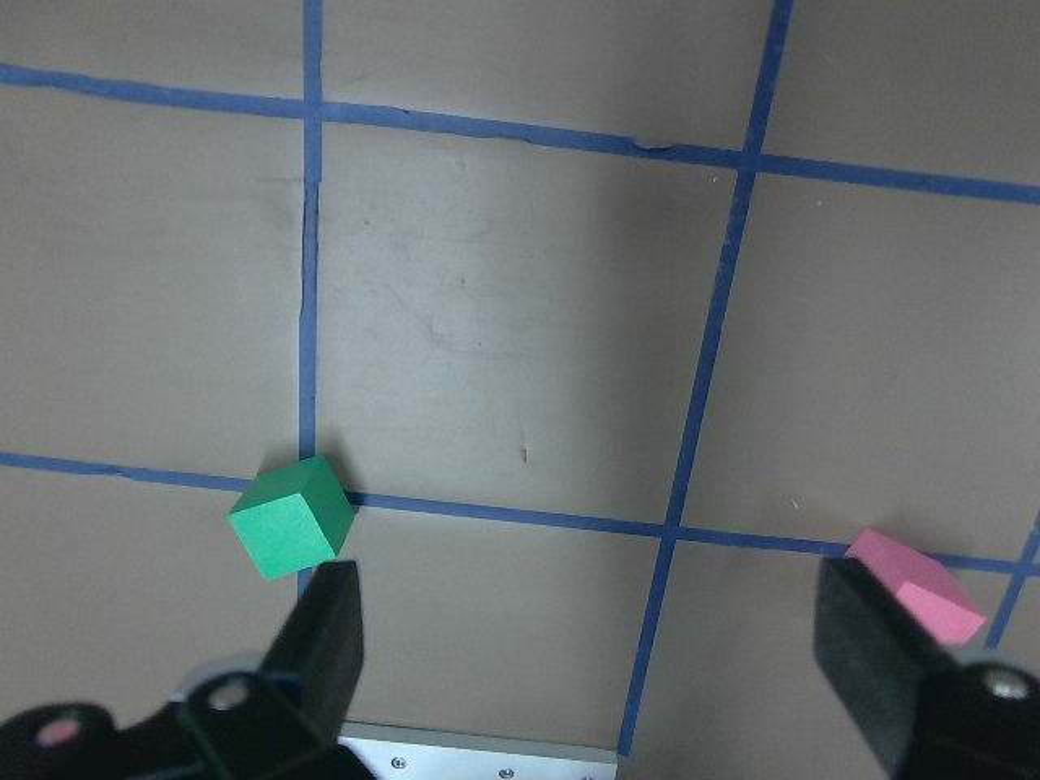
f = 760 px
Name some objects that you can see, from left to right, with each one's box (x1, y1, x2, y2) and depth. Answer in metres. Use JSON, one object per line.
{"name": "green cube", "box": [229, 455, 354, 580], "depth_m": 0.440}
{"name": "pink block", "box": [845, 528, 986, 645], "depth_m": 0.449}

